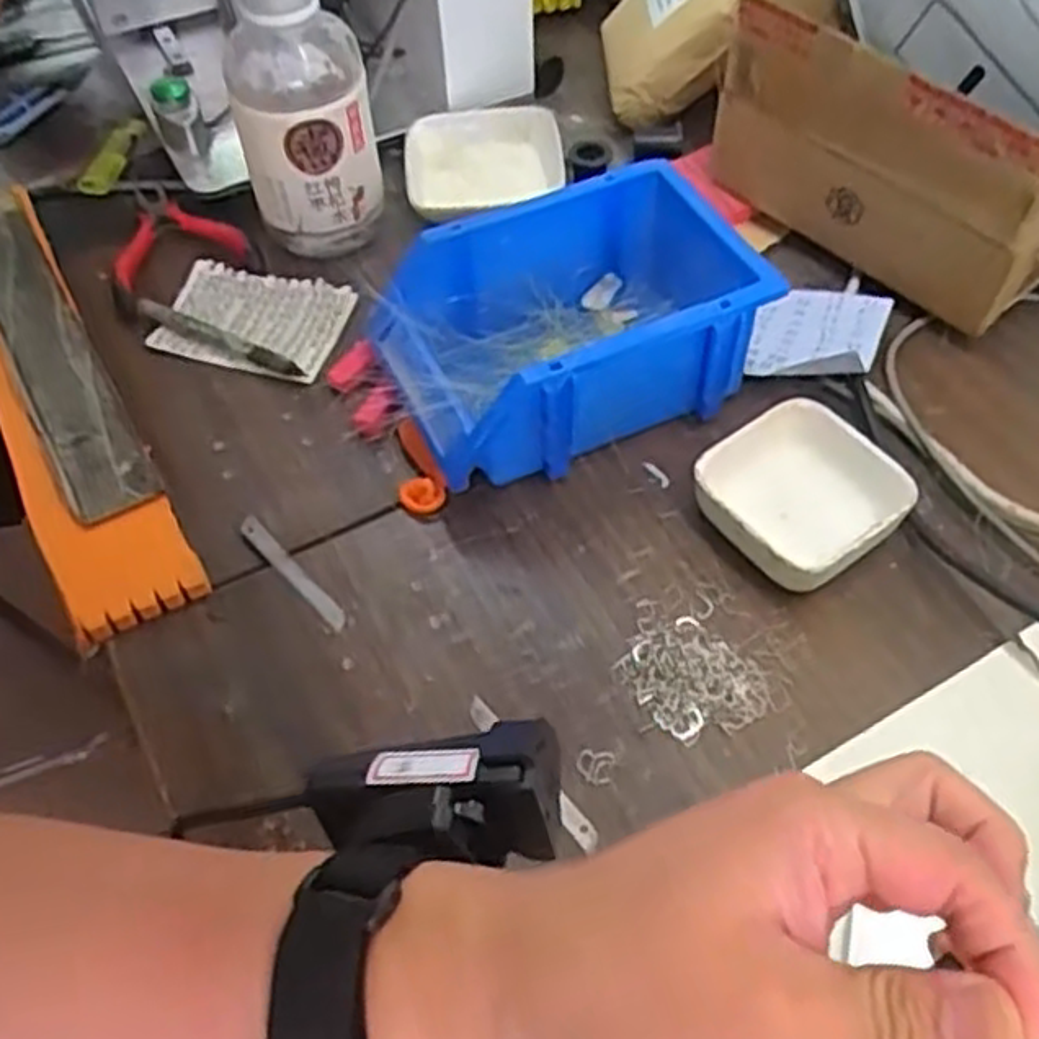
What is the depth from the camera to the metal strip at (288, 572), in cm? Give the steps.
Edge pixels: (243, 521), (344, 628)
Physical span across the line of sight ≈ 7.1 cm
Apparent span = sqrt((344 - 243)^2 + (628 - 521)^2) = 147 px
Focal length ≈ 1020 px
Distance from the camera = focal length * physical span / apparent span = 1020 * 7.1 / 147 = 49.3 cm
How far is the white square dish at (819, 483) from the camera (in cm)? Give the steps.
Edge pixels: (740, 427), (866, 554)
Physical span across the line of sight ≈ 8.6 cm
Apparent span = sqrt((866 - 740)^2 + (554 - 427)^2) = 179 px
Distance from the camera = focal length * physical span / apparent span = 1020 * 8.6 / 179 = 49.0 cm
